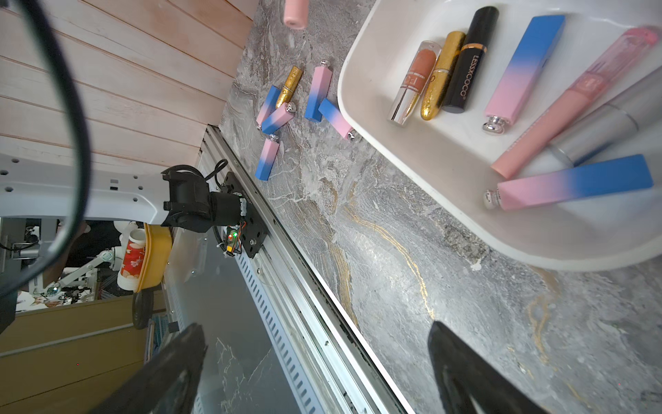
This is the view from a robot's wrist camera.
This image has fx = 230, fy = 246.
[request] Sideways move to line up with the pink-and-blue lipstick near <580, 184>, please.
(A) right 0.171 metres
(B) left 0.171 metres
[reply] A
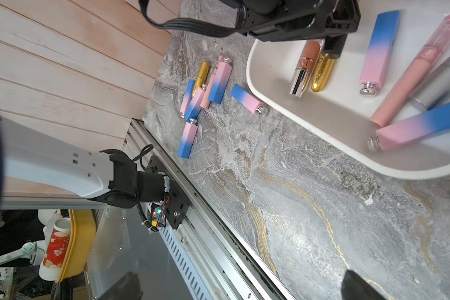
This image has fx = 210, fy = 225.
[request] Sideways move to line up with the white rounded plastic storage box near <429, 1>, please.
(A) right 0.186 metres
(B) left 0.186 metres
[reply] A
